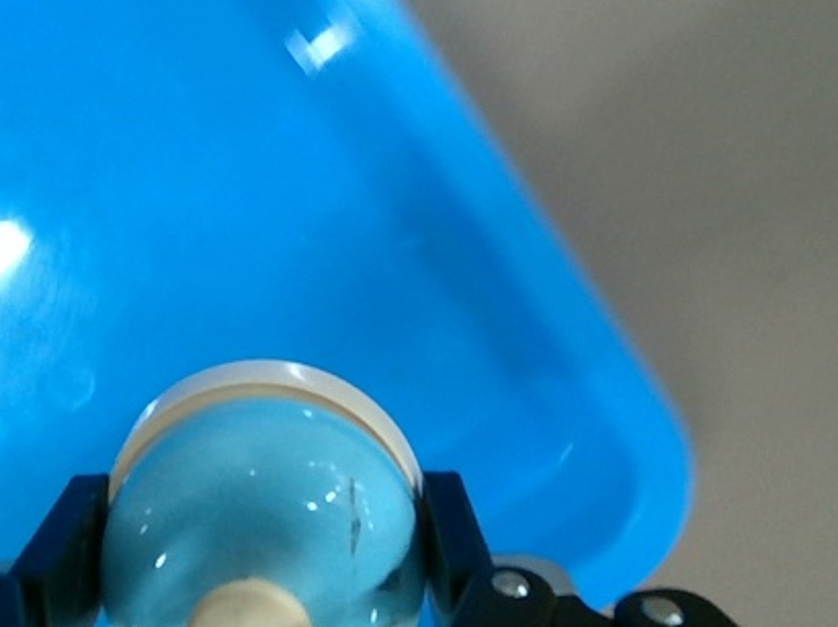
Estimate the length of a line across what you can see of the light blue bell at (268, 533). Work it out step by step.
Physical span ≈ 5.5 cm
Endpoints: (105, 533), (421, 533)
Apparent span = 421 - 105 = 316 px
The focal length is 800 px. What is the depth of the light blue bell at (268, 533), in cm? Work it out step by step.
Distance = focal length * physical span / apparent span = 800 * 5.5 / 316 = 13.9 cm
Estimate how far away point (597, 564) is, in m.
0.216
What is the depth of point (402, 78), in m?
0.197
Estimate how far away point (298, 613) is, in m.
0.123
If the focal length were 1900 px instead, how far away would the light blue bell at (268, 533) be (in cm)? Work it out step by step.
Distance = focal length * physical span / apparent span = 1900 * 5.5 / 316 = 33.1 cm
